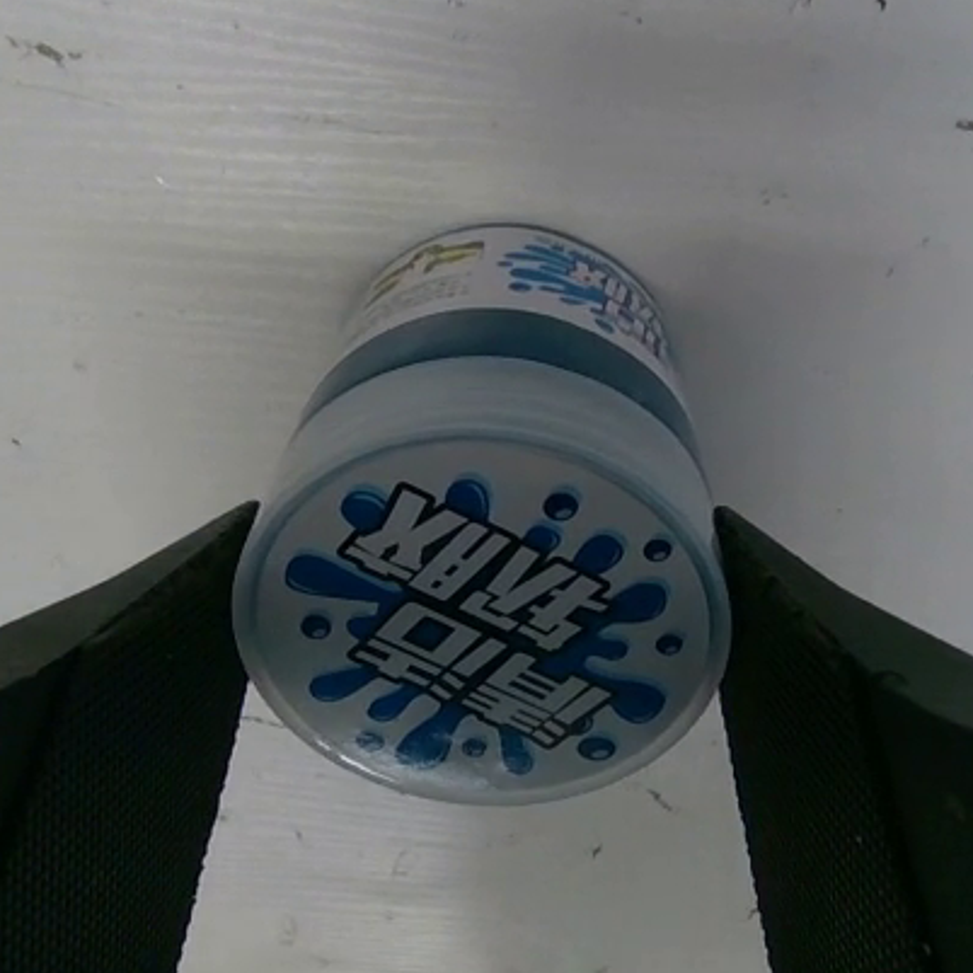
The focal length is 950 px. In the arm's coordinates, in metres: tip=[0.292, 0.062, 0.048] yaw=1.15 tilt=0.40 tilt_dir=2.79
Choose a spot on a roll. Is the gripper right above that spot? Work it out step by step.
Roll: pixel (478, 601)
Where the gripper would land: (485, 526)
Gap right in the picture ≈ 0.001 m
Gap up in the picture ≈ 0.010 m (measured parallel to the ground, though from here the point appears below the landing spot)
Picture right, in the arm's axes = (cos(yaw), sin(yaw)) = (cos(1.15), sin(1.15)) = (0.408, 0.913)
Picture up, in the arm's axes = (-sin(yaw), cos(yaw)) = (-0.913, 0.408)
Move = gap right × picture right + gap up × picture up = 0.001 × (0.408, 0.913) + 0.010 × (-0.913, 0.408) = (-0.009, 0.005) m
Target = tip + move = (0.292, 0.062) + (-0.009, 0.005) = (0.283, 0.067) m
Length of the move = √((-0.009)² + 0.005²) = 0.010 m
Lined up (within 0.02 m)? 0.010 < 0.02, so yes
